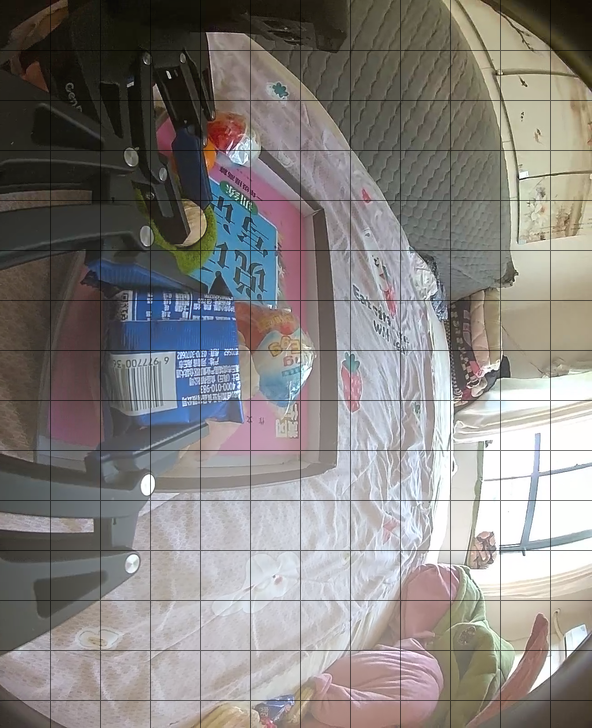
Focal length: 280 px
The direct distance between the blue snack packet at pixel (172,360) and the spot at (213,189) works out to 0.188 m.
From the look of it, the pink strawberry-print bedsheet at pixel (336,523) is 0.277 m from the camera.
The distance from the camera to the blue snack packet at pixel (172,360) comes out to 0.097 m.
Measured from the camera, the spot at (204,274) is 0.188 m away.
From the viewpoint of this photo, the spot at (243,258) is 0.222 m away.
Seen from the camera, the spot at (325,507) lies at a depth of 0.267 m.
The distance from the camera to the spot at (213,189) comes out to 0.208 m.
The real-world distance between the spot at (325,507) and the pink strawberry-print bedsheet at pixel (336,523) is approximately 0.036 m.
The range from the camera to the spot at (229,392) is 0.114 m.
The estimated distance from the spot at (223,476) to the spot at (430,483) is 0.683 m.
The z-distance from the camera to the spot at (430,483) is 0.606 m.
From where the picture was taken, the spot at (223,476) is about 0.157 m away.
